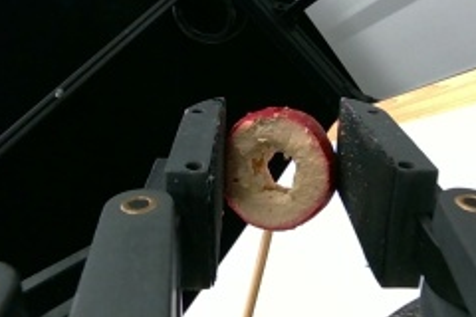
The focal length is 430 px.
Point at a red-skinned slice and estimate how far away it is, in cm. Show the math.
Position in the image: (276, 129)
Edges: (279, 107), (279, 228)
Size in pixels = 228 - 107 = 121 px
Physical size ~ 3.1 cm
Distance from the camera = focal length * physical size / size in pixels = 430 * 3.1 / 121 = 11.0 cm
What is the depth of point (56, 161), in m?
1.219
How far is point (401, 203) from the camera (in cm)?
7.5
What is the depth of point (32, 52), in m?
1.247
